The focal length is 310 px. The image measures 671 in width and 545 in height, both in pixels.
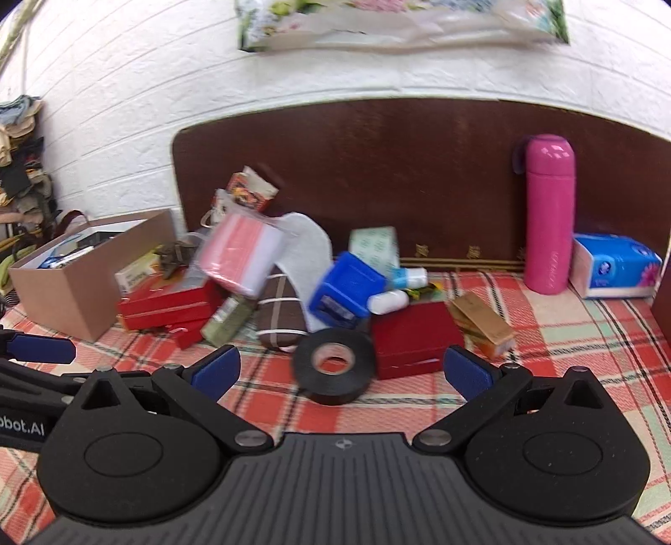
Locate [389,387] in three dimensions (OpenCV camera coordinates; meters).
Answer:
(0.040, 0.104, 0.263)

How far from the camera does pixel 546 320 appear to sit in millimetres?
299

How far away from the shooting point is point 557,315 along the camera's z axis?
30.3 cm

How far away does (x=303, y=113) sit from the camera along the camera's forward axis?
1.247 feet

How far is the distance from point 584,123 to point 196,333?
560 mm

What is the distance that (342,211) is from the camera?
43.2 centimetres

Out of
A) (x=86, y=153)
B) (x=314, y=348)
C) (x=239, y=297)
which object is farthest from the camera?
(x=86, y=153)

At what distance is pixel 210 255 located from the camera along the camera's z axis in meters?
0.340

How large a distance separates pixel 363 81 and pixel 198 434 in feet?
1.414

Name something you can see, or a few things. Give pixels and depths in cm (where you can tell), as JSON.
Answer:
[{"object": "hard-edged dark red box", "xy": [412, 342], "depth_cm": 26.7}, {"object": "smooth pink flask", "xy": [549, 213], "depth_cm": 30.8}, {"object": "blue plastic block", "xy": [348, 295], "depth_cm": 28.1}, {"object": "padded brown checked pouch", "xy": [279, 312], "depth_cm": 32.3}, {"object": "black tape roll", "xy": [333, 365]}, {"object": "plaid cloth", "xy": [587, 336], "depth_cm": 26.3}]

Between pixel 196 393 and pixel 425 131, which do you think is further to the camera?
pixel 425 131

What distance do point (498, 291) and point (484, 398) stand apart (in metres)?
0.328

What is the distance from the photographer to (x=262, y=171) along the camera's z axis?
1.403ft

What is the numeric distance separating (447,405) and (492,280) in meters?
0.212

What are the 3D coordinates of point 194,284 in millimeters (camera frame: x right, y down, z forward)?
(-169, 15, 328)

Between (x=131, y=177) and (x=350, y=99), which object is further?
(x=131, y=177)

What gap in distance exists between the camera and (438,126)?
354 millimetres

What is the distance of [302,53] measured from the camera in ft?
1.177
